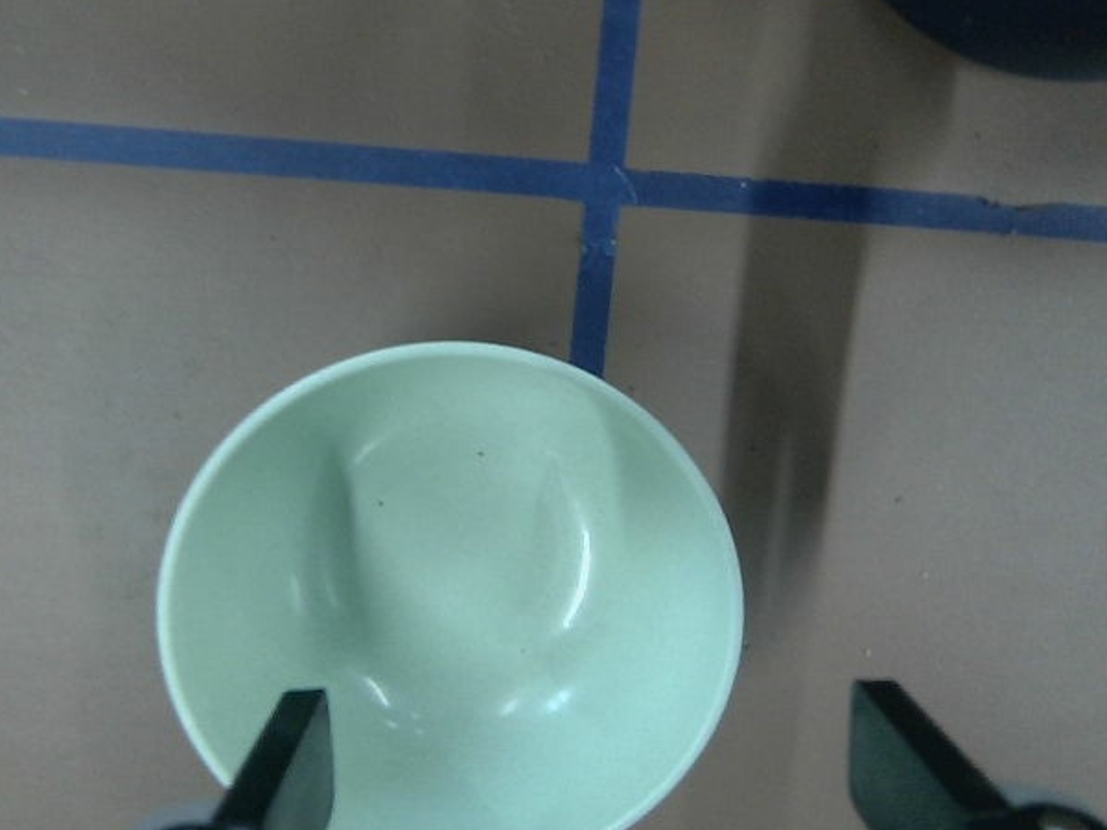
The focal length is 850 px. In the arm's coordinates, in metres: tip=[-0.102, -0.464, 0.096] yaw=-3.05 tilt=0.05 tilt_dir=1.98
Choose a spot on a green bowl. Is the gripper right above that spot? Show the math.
Green bowl: at (457, 538)
Where the gripper would land: (559, 557)
Error right in the picture ≈ -0.029 m
Error up in the picture ≈ 0.005 m
Picture right, in the arm's axes = (cos(yaw), sin(yaw)) = (cos(-3.05), sin(-3.05)) = (-0.996, -0.091)
Picture up, in the arm's axes = (-sin(yaw), cos(yaw)) = (0.091, -0.996)
Move = error right × picture right + error up × picture up = -0.029 × (-0.996, -0.091) + 0.005 × (0.091, -0.996) = (0.029, -0.002) m
Target = tip + move = (-0.102, -0.464) + (0.029, -0.002) = (-0.073, -0.466) m
Length of the move = √(0.029² + (-0.002)²) = 0.029 m
Lined up (within 0.02 m)? 0.029 ≥ 0.02, so no
